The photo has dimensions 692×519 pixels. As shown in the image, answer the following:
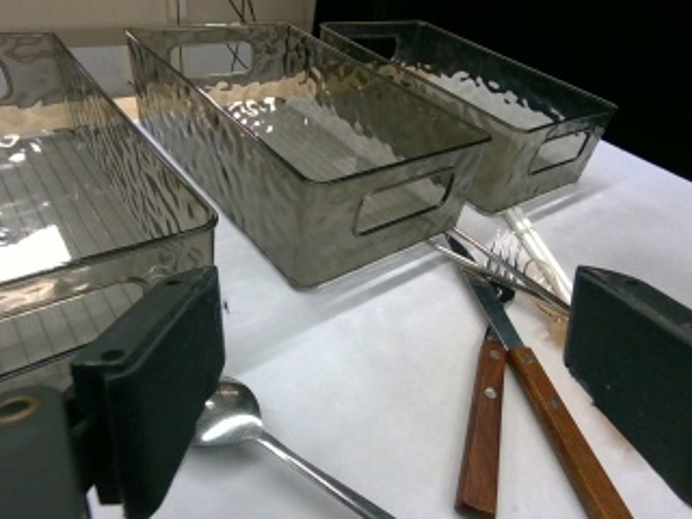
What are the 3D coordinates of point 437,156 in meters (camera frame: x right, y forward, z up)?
(0.056, 0.284, 0.062)

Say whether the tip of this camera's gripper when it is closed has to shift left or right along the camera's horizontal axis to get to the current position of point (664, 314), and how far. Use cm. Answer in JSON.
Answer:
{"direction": "right", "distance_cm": 3.8}

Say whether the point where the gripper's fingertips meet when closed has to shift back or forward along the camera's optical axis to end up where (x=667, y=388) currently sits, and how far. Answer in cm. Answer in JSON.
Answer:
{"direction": "back", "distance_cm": 4.4}

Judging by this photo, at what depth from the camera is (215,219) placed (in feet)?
0.657

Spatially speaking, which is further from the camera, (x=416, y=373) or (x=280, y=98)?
(x=280, y=98)

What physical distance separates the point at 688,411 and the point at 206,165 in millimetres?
312

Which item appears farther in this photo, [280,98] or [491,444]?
[280,98]

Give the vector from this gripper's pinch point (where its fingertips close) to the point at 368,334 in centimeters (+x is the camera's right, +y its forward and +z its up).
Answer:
(0.0, 15.3, -3.5)

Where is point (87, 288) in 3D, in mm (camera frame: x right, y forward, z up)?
(-96, 177, -11)

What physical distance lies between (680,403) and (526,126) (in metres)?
0.472

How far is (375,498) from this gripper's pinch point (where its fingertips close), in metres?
0.124

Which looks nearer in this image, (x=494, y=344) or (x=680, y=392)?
(x=680, y=392)

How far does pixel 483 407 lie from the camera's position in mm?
226

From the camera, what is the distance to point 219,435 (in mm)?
194

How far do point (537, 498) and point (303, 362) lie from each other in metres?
0.125

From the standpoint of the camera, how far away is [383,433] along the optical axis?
219mm

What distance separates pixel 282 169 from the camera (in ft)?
0.817

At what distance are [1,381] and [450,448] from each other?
0.616ft

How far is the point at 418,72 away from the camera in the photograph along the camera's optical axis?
1.906 ft

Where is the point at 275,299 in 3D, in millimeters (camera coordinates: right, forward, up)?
(-41, 276, -23)

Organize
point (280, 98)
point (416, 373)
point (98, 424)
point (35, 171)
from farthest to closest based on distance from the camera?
point (280, 98) → point (35, 171) → point (416, 373) → point (98, 424)

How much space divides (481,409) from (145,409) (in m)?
0.191

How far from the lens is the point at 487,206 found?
0.379m

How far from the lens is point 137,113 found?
0.428m

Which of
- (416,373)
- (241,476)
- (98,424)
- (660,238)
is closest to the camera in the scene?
(98,424)

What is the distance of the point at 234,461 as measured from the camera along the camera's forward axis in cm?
19.9

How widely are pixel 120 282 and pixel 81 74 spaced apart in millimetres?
194
